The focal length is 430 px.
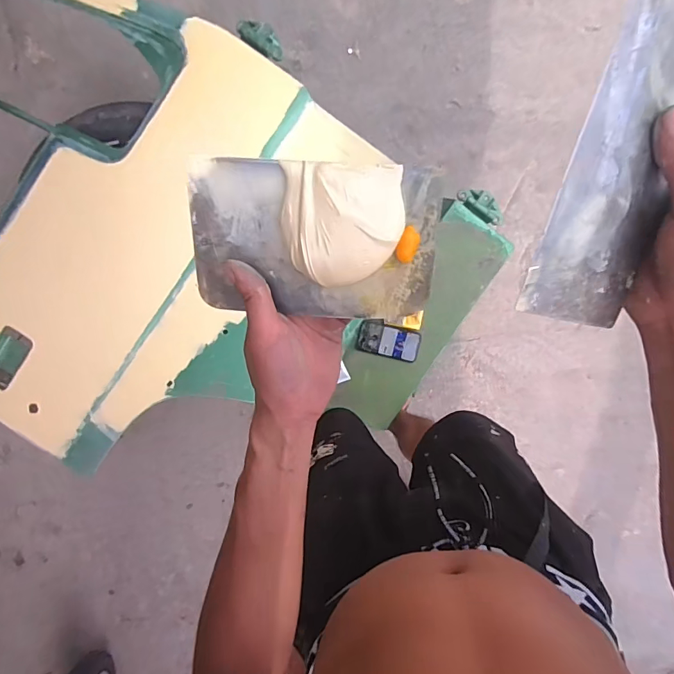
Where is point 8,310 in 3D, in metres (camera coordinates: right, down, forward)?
(-0.783, -0.060, 1.028)

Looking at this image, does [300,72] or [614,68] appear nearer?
[614,68]

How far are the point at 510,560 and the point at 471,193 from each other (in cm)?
86.5

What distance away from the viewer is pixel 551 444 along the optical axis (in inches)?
52.96

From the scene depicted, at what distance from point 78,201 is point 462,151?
3.340ft

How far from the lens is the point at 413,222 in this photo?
0.990ft

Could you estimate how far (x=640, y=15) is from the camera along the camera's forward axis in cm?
23.7

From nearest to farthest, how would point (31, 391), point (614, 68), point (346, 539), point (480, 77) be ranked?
1. point (614, 68)
2. point (346, 539)
3. point (31, 391)
4. point (480, 77)

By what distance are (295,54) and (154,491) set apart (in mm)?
1363

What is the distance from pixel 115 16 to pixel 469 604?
52.71 inches

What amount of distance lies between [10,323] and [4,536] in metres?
0.759

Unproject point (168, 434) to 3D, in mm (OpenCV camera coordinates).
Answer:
(-527, 310, 1334)

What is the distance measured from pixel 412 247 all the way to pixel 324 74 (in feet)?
3.929

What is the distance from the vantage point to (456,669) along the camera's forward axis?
0.272 meters

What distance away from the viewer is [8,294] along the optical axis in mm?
1027

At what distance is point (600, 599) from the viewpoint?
1.450ft

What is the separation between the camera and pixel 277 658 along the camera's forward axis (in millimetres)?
339

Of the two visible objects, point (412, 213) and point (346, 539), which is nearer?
point (412, 213)

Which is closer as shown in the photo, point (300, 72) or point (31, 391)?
point (31, 391)

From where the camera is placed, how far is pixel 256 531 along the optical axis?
0.337 m

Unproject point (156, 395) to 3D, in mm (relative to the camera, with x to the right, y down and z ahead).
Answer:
(-430, 144, 1020)

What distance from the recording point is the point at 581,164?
0.842 feet

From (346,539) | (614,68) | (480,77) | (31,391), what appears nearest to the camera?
(614,68)
